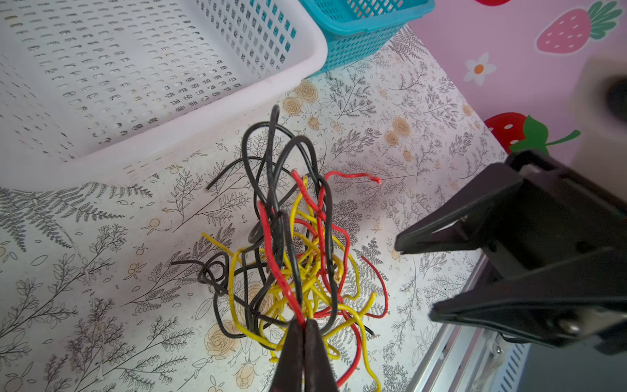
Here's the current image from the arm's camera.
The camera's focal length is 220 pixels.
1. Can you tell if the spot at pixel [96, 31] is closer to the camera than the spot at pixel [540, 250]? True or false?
false
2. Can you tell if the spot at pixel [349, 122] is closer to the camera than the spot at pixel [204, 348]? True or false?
false
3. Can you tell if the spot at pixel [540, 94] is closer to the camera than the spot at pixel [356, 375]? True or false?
false
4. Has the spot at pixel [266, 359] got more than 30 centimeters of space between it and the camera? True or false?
false
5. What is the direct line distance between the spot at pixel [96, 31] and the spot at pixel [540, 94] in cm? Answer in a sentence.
The distance is about 75.7 centimeters.
